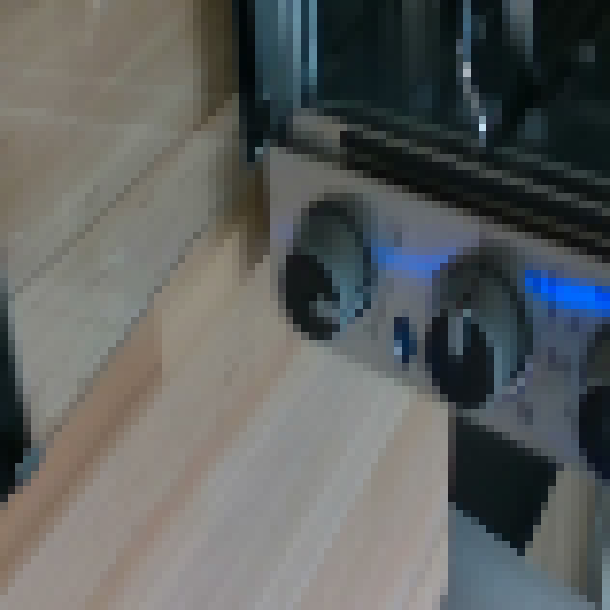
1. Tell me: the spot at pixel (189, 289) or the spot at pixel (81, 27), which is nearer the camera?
the spot at pixel (81, 27)
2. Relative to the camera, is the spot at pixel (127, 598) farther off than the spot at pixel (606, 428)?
yes
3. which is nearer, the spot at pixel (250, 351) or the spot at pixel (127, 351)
the spot at pixel (127, 351)
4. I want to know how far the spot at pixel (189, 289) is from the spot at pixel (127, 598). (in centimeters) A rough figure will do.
10 cm
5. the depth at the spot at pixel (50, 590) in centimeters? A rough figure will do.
36 cm
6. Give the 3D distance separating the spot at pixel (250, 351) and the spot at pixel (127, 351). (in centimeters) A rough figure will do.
10 cm
